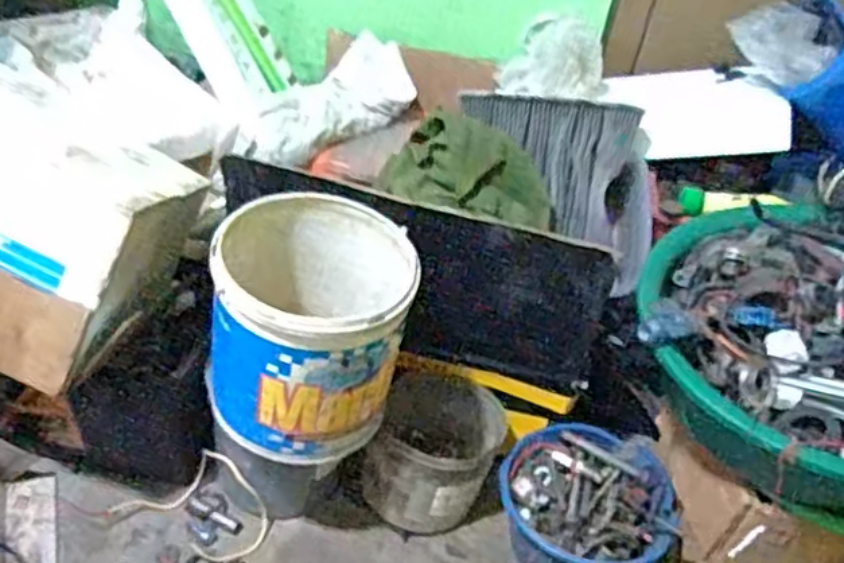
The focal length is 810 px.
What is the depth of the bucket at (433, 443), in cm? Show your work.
Edges: (466, 378), (398, 531)
True size: about 19.3 cm
Apparent size = sqrt((466 - 398)^2 + (531 - 378)^2) = 167 px
Depth = focal length * true size / apparent size = 810 * 19.3 / 167 = 93.6 cm
